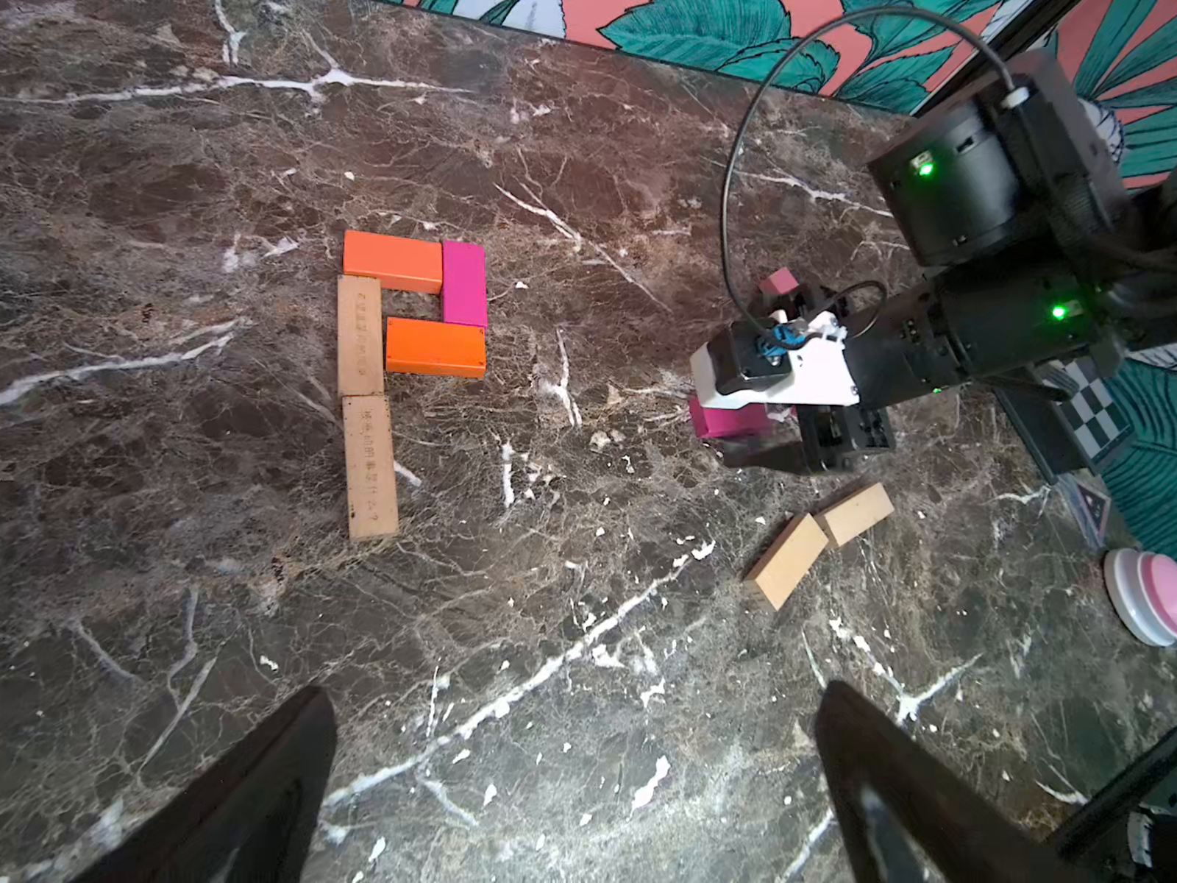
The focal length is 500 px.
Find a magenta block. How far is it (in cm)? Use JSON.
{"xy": [462, 289], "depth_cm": 32.9}
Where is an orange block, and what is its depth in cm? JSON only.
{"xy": [428, 347], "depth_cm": 30.7}
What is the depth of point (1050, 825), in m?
0.375
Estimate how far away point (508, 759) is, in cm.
26.2
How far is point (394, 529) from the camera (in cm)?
26.6
